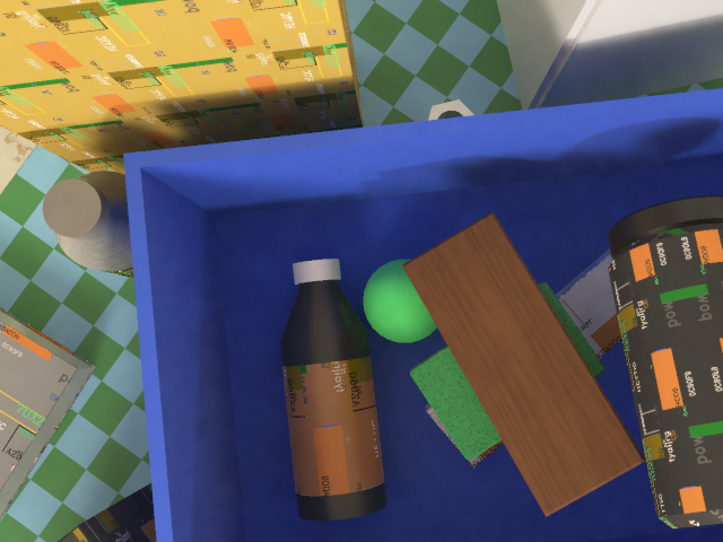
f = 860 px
the bottle at pixel (330, 400) camera depth: 52.1 cm
depth to the jar at pixel (710, 366): 38.4 cm
dist the block at pixel (522, 365) to the jar at pixel (710, 366): 9.4 cm
the ball at pixel (395, 305) vs the block at pixel (522, 365) closest: The block
front-most of the spot at pixel (411, 508), the spot at pixel (58, 202): The spot at pixel (58, 202)
Euclidean distance the bottle at pixel (330, 400) to the ball at pixel (395, 305): 7.0 cm
distance from the spot at pixel (200, 193) to the spot at pixel (411, 508): 24.8 cm
est. distance the spot at pixel (717, 534) to the spot at pixel (331, 304): 28.9 cm
